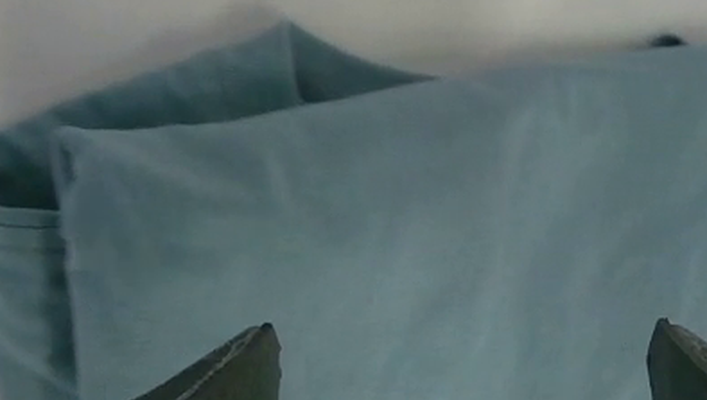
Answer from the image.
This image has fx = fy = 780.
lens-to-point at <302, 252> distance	224 mm.
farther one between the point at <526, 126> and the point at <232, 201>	The point at <526, 126>.
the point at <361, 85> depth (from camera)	235 mm.
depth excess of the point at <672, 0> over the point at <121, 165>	85 mm.
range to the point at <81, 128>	207 mm.
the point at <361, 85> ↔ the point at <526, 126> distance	62 mm.
